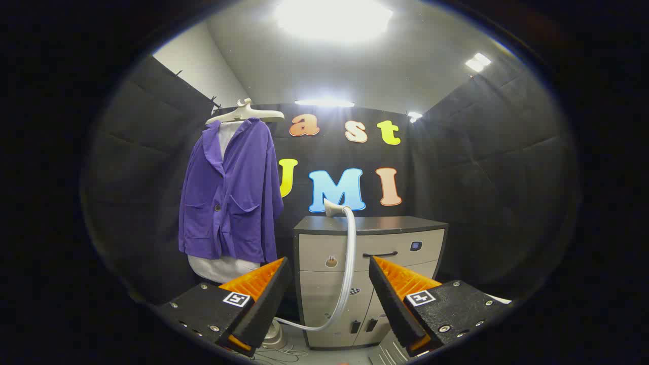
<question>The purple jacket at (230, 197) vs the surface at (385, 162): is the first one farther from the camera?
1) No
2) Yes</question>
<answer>1) No</answer>
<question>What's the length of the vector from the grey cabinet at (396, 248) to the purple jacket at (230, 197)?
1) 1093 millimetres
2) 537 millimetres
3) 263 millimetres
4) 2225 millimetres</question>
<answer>2) 537 millimetres</answer>
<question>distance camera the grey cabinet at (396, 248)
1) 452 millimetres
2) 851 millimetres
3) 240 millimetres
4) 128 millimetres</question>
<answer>1) 452 millimetres</answer>
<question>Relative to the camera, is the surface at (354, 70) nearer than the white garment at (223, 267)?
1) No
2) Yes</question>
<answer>1) No</answer>
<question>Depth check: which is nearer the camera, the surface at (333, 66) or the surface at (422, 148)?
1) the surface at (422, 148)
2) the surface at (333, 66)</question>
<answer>1) the surface at (422, 148)</answer>
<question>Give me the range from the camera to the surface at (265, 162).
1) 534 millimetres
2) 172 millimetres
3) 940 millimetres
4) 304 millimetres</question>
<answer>1) 534 millimetres</answer>
